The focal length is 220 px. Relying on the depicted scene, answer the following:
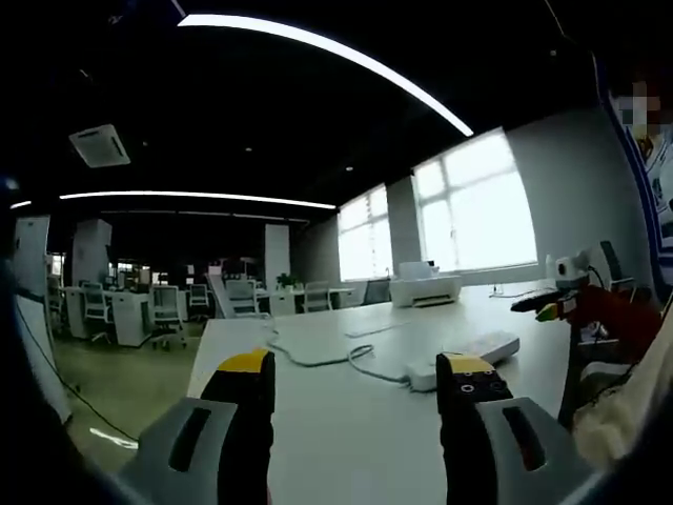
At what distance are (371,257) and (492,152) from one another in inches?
109.65

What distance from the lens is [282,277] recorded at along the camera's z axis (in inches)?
147.23

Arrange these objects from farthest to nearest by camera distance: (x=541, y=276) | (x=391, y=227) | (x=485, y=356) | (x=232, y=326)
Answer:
1. (x=391, y=227)
2. (x=541, y=276)
3. (x=232, y=326)
4. (x=485, y=356)

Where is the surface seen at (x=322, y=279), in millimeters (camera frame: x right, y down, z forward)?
(-756, 683, 5596)

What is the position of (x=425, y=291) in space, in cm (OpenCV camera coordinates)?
(42.8, 22.9, 122.4)

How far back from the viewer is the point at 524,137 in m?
1.832

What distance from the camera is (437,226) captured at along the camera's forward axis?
2992mm

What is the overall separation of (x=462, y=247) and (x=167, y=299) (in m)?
4.287

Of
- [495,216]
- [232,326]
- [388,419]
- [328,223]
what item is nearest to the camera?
[388,419]

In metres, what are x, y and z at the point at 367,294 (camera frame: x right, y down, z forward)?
(0.222, 0.586, 3.087)

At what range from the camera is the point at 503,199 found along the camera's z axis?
7.210 ft

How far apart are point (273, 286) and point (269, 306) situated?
2506 mm

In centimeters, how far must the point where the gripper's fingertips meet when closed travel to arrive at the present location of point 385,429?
16.9

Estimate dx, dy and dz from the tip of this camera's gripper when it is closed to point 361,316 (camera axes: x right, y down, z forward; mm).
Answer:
(49, 261, 928)

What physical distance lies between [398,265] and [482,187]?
5.992ft

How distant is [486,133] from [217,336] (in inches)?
133.49

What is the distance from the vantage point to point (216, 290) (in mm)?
1147

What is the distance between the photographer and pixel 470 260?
102.27 inches

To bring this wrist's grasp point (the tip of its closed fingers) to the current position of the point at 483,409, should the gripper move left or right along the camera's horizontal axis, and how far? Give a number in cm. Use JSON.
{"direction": "right", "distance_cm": 5.7}

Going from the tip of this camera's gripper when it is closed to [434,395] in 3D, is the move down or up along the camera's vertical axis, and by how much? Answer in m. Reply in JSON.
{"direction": "down", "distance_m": 0.153}

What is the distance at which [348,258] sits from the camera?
473.8 cm

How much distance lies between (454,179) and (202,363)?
323.5 cm

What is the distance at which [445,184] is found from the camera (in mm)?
2874

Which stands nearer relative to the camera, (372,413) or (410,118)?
(372,413)

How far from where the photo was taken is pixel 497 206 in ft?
7.422

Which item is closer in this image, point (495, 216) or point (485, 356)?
point (485, 356)

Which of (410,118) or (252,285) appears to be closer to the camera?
(410,118)
